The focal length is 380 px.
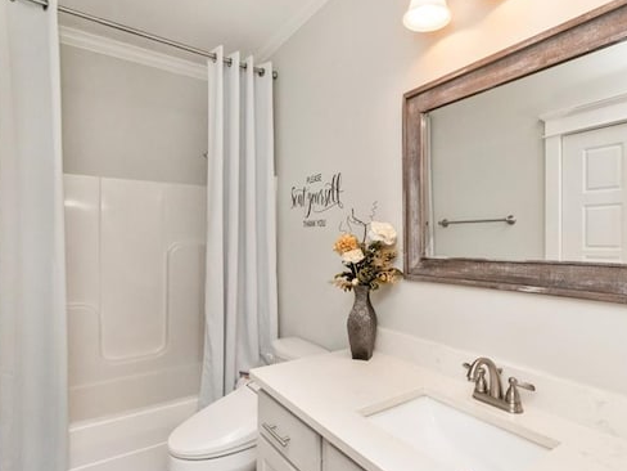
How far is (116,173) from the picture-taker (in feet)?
7.57

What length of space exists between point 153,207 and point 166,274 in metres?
0.40

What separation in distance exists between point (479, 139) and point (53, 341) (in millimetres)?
1920

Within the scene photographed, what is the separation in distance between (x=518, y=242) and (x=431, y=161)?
1.35 feet

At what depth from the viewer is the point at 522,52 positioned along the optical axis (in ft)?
3.18

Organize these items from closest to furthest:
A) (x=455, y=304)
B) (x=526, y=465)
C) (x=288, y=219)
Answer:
(x=526, y=465)
(x=455, y=304)
(x=288, y=219)

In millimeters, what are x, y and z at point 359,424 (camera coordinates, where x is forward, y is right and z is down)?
(876, 110, 439)

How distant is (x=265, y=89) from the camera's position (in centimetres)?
222

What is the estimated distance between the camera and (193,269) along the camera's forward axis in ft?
8.03

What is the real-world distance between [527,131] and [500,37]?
28cm

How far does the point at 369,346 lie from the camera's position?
1354 millimetres

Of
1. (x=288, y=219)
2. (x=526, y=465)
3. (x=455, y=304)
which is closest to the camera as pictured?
(x=526, y=465)

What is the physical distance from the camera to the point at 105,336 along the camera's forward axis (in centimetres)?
223

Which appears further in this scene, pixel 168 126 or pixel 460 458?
pixel 168 126

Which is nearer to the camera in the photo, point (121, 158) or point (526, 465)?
point (526, 465)

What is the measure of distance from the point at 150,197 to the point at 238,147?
0.65 meters

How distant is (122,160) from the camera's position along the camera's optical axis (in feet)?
7.65

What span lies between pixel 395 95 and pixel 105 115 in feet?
5.69

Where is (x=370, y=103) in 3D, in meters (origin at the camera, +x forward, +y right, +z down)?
(1.51, 0.24, -0.53)

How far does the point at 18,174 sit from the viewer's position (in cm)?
174

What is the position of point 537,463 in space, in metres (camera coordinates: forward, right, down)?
(0.69, 0.44, 0.44)

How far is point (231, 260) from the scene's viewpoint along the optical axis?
2.07 m
